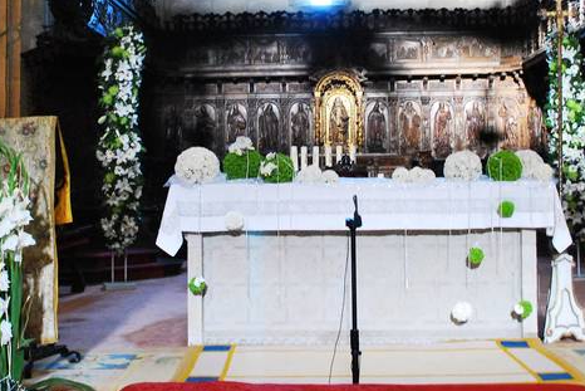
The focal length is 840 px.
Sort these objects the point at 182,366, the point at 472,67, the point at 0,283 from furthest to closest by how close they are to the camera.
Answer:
the point at 472,67
the point at 182,366
the point at 0,283

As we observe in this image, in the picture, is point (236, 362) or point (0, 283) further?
point (236, 362)

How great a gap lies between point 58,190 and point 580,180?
670cm

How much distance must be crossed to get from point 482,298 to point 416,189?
0.92m

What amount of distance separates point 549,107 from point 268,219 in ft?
21.6

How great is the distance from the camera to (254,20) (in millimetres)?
14914

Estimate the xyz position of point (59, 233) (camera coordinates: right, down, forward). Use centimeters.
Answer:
(-231, 37, 838)

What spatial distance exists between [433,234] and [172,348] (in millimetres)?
1921

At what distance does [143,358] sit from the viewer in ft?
17.9

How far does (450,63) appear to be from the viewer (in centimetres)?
1475

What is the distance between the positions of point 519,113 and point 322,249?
977 cm

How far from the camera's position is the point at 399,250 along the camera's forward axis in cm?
581

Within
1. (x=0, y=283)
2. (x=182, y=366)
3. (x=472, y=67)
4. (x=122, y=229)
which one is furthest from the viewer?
(x=472, y=67)

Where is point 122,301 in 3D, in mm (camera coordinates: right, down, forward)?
(-1598, 981, 8011)

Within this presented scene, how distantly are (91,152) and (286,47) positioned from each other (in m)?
5.78

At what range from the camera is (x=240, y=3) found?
54.6 ft

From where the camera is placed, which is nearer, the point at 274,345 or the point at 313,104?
the point at 274,345

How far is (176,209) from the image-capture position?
18.7 ft

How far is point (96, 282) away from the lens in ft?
30.9

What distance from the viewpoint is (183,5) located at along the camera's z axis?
1662 centimetres

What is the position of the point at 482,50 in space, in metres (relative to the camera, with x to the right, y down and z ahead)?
(3.39, -2.58, 14.86)

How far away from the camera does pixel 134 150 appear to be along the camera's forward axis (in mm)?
9322

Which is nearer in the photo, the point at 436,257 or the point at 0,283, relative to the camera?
the point at 0,283
